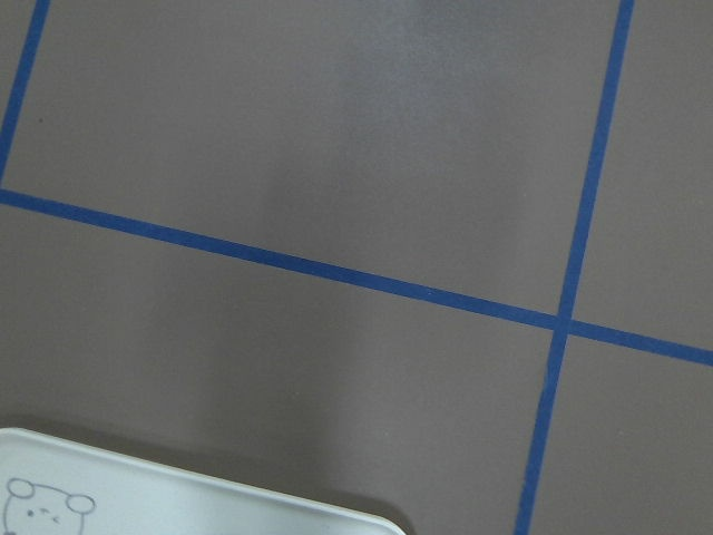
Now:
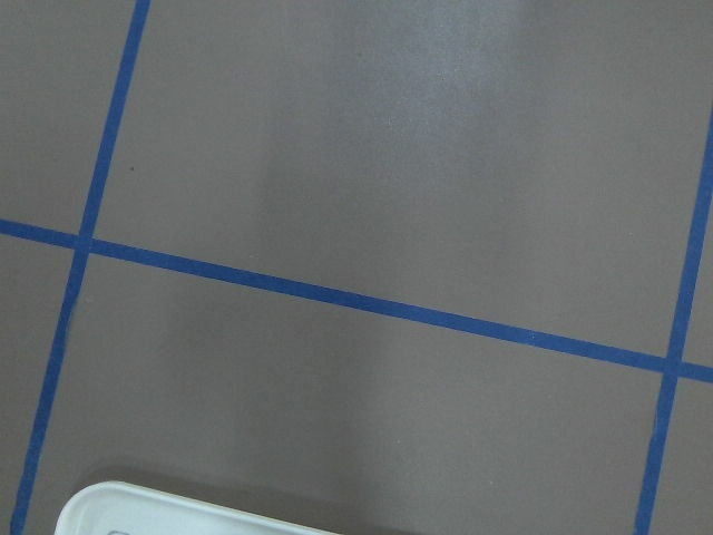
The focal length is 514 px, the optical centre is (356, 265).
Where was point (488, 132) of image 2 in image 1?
[393, 94]
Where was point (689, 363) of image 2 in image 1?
[578, 321]
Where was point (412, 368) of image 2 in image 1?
[313, 321]
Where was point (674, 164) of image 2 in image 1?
[570, 130]
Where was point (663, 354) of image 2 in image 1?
[554, 312]
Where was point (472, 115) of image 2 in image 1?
[378, 77]
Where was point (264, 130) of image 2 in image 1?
[174, 86]
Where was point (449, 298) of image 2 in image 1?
[351, 254]
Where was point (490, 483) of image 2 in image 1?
[385, 434]
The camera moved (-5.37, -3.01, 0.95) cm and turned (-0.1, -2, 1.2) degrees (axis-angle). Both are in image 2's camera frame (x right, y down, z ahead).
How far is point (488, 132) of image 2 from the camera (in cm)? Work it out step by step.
Same point in image 1: (393, 94)
Lens distortion: small
With the camera's turn undone = (393, 94) rotated by (0.1, 2, -1.2) degrees = (407, 92)
Shift in x = 407 - 488 = -81 px
Pixels from centre = 407 - 356 = 51 px
Depth = (focal length * move right - pixels from centre * move ahead) / shift = (514 * (-5.37) - 51 * 0.95) / (-81) = (-2760.18 - 48.45) / (-81) = -2808.63 / (-81) = 34.7 cm
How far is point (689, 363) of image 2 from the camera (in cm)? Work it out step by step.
Same point in image 1: (578, 321)
Lens distortion: small
With the camera's turn undone = (578, 321) rotated by (0.1, 2, -1.2) degrees = (601, 316)
Shift in x = 601 - 689 = -88 px
Pixels from centre = 601 - 356 = 245 px
Depth = (focal length * move right - pixels from centre * move ahead) / shift = (514 * (-5.37) - 245 * 0.95) / (-88) = (-2760.18 - 232.75) / (-88) = -2992.93 / (-88) = 34.0 cm
